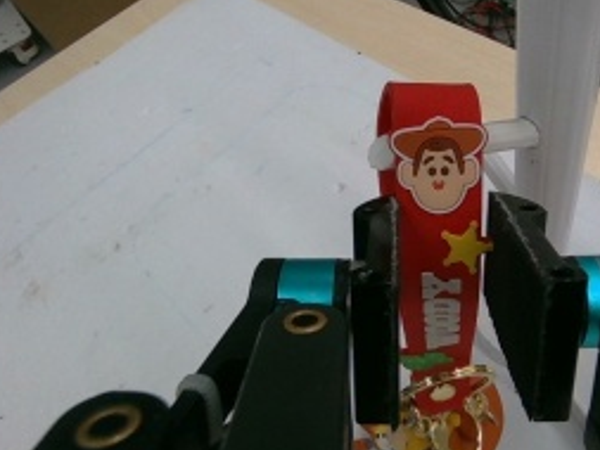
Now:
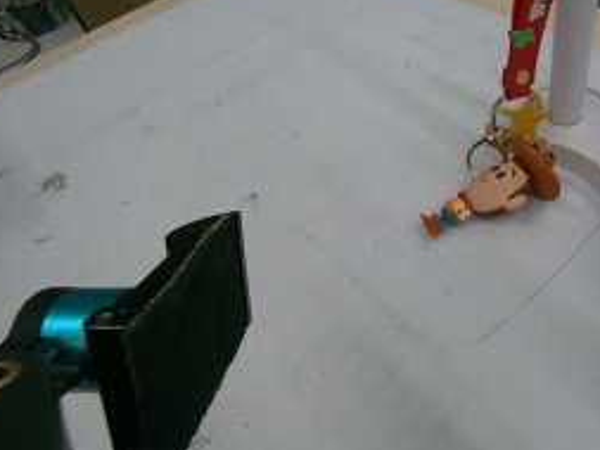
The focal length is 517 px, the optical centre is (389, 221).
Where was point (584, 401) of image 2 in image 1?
out of view
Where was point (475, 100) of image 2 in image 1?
hidden
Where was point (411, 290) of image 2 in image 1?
out of view
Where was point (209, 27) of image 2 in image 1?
[110, 116]
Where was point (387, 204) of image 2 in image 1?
hidden
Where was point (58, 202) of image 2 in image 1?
out of view
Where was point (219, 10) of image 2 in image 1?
[122, 88]
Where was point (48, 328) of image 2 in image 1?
out of view
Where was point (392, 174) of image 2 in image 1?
hidden
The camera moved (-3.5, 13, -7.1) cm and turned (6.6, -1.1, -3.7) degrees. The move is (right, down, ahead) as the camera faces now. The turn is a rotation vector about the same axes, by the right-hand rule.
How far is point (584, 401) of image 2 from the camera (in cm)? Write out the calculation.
Same point in image 1: out of view, so can't triangulate
Depth by eye ≈ 20.5 cm
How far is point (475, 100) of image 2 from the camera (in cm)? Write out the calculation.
Same point in image 1: hidden, so can't triangulate
Depth by eye ≈ 33.8 cm
